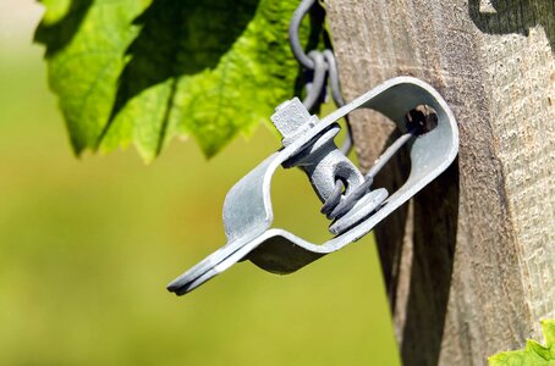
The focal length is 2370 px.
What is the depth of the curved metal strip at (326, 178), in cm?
64.5
